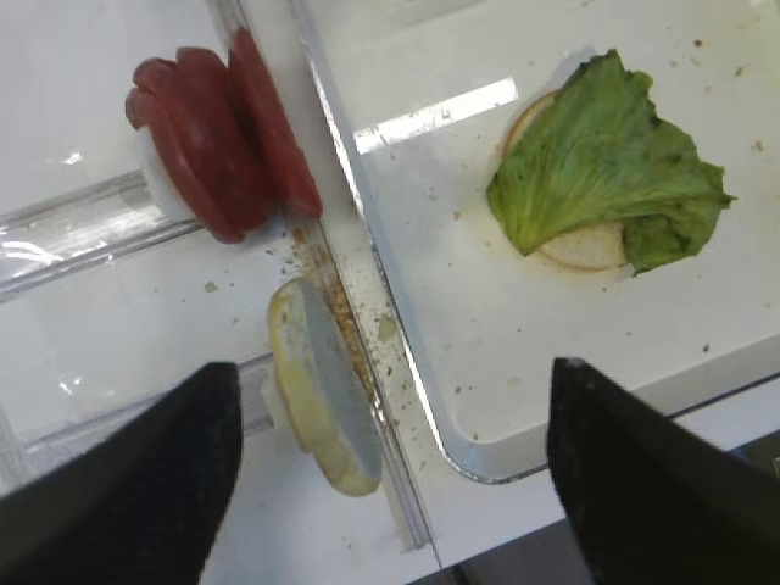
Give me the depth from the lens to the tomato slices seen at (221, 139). around 23.6 cm
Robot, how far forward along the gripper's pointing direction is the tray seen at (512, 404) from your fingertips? around 15.4 cm
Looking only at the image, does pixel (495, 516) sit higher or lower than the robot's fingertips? lower
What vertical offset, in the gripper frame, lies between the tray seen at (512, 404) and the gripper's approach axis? down 10.7 cm
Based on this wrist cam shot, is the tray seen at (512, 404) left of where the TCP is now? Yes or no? no
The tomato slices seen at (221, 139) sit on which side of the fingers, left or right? left
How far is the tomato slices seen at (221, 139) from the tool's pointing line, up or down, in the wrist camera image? up 3.0 cm
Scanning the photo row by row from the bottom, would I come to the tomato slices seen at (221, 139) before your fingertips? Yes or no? no
